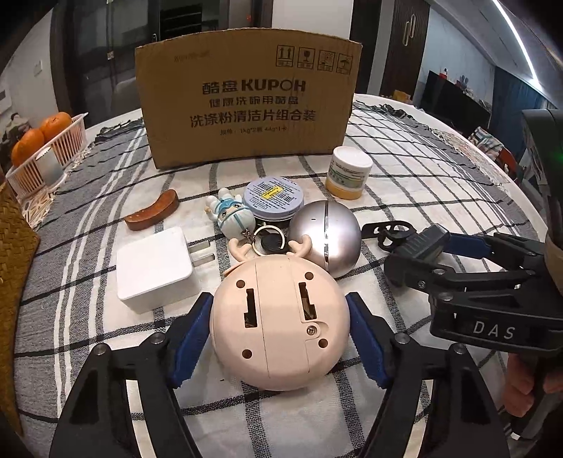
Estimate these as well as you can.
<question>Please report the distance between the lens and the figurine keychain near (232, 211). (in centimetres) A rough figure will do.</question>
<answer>14 centimetres</answer>
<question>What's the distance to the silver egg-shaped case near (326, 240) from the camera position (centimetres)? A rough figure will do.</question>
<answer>13 centimetres</answer>
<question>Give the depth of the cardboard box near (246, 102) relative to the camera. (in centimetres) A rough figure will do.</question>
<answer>18 centimetres</answer>
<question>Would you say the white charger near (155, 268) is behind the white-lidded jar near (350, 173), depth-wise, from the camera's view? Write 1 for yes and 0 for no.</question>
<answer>0</answer>
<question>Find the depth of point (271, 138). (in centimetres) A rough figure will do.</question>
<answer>22 centimetres</answer>
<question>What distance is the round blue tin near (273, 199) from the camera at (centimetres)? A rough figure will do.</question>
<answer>16 centimetres</answer>
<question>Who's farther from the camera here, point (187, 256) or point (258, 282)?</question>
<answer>point (187, 256)</answer>
